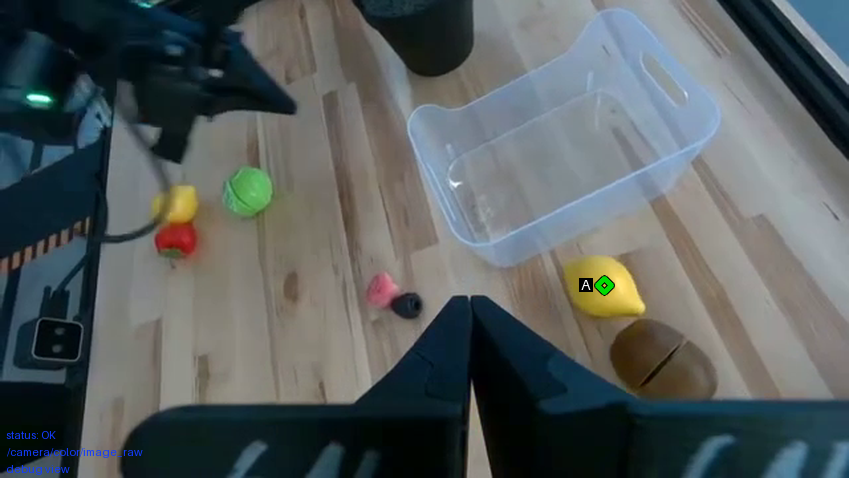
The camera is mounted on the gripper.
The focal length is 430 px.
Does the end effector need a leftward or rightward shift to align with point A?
right
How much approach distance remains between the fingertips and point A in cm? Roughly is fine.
18
